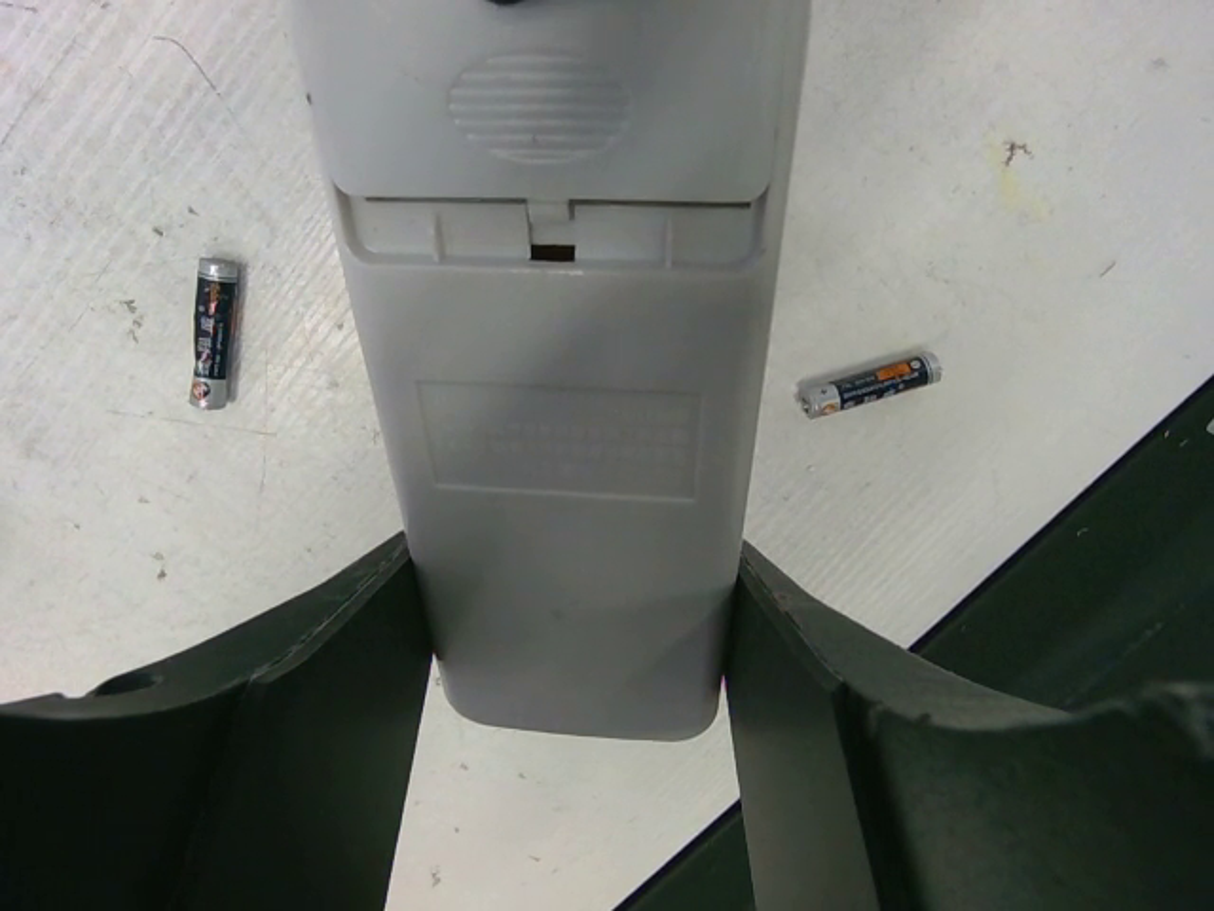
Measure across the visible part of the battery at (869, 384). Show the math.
Physical size ≈ 4.5 cm
Edge pixels: (797, 402), (941, 368)
Size in the image = √((941 − 797)² + (402 − 368)²) = 148 px
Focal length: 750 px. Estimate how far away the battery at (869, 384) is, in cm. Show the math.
Depth = focal length × physical size / size in the image = 750 × 4.5 / 148 = 22.8 cm
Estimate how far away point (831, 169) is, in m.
0.216
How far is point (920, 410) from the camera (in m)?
0.241
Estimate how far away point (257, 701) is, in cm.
7.2
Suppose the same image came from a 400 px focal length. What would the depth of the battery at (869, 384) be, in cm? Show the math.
Depth = focal length × physical size / size in the image = 400 × 4.5 / 148 = 12.2 cm
